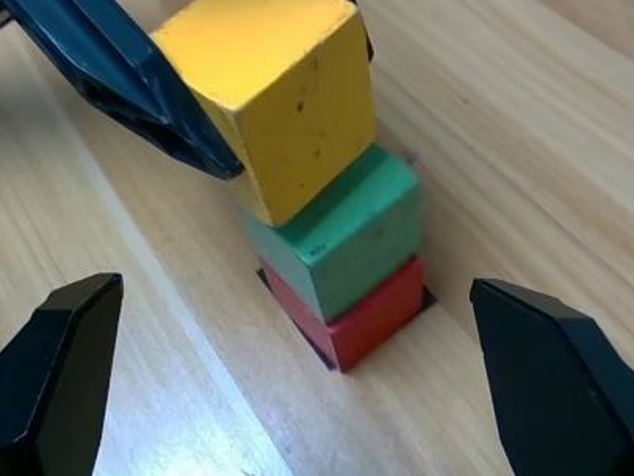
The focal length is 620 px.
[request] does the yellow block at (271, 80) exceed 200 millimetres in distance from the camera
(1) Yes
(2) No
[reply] 2
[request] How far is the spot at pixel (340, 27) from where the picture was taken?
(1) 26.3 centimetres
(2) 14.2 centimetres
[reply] 2
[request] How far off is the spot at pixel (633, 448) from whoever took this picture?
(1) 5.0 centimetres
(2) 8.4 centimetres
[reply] 2
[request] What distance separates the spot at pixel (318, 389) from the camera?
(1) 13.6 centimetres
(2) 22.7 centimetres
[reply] 2
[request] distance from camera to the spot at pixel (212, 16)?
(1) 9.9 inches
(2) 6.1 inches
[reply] 2
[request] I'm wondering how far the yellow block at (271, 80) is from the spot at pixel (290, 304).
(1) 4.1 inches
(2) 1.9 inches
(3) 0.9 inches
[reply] 1
